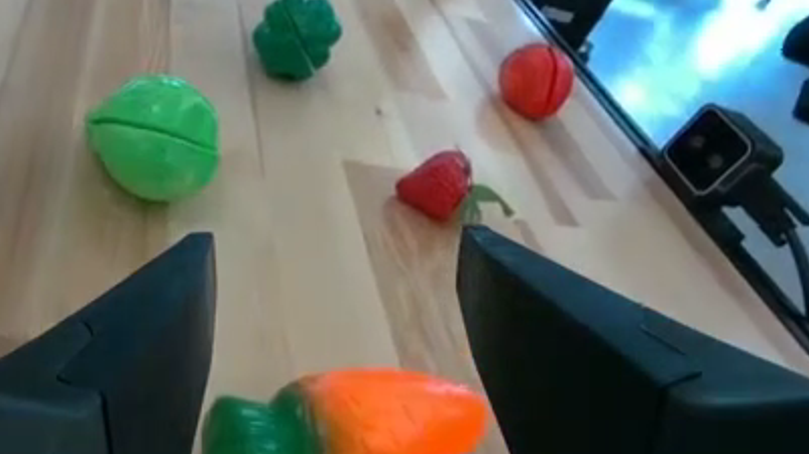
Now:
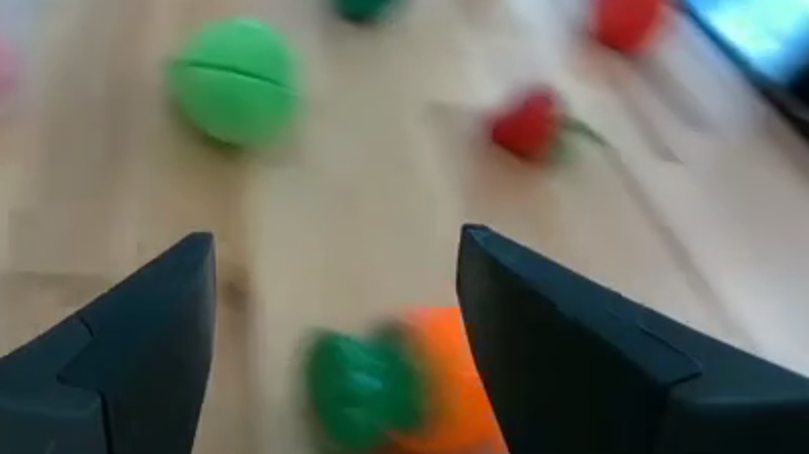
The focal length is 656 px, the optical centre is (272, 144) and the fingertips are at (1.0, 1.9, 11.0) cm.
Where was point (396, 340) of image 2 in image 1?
[298, 408]
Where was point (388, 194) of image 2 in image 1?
[304, 254]
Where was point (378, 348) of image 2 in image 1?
[279, 415]
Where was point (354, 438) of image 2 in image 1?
out of view
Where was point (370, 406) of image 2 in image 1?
out of view
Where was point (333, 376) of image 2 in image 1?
[232, 447]
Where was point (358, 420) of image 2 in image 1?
out of view
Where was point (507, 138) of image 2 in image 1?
[421, 200]
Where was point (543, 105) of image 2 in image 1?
[457, 169]
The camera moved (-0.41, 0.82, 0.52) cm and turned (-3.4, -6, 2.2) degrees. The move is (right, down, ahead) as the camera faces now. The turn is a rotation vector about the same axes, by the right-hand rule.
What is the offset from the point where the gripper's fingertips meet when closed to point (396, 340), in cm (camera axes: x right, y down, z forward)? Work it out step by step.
Same point in image 1: (298, 408)
Lens distortion: small
Without the rotation = (298, 408) rotated by (3.4, 6, -2.2) degrees = (375, 364)
Shift in y = 364 - 340 = 24 px
Pixels from centre = 364 - 144 = 220 px
Depth = (focal length × move down - pixels from centre × move ahead) / shift = (656 × 0.82 - 220 × 0.52) / 24 = (537.92 - 114.4) / 24 = 423.52 / 24 = 17.6 cm
Right of the camera = (x - centre x) × depth / focal length = (396 - 272) × 17.6 / 656 = 3.3 cm
Down from the camera = (y - centre y) × depth / focal length = (340 - 144) × 17.6 / 656 = 5.3 cm
From the fingertips = (right, down, depth) - fingertips = (3.3, 5.3, 17.6) - (1.0, 1.9, 11.0) = (2.3, 3.4, 6.6) cm
Between the fingers? no
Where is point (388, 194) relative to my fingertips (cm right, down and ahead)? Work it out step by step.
Same point in image 1: (304, 254)
Lens distortion: small
Without the rotation = (304, 254) rotated by (3.4, 6, -2.2) degrees = (376, 213)
Shift in y = 213 - 194 = 19 px
Pixels from centre = 213 - 144 = 69 px
Depth = (focal length × move down - pixels from centre × move ahead) / shift = (656 × 0.82 - 69 × 0.52) / 19 = (537.92 - 35.88) / 19 = 502.04 / 19 = 26.4 cm
Right of the camera = (x - centre x) × depth / focal length = (388 - 272) × 26.4 / 656 = 4.7 cm
Down from the camera = (y - centre y) × depth / focal length = (194 - 144) × 26.4 / 656 = 2.0 cm
From the fingertips = (right, down, depth) - fingertips = (4.7, 2.0, 26.4) - (1.0, 1.9, 11.0) = (3.7, 0.1, 15.4) cm
Between the fingers? no
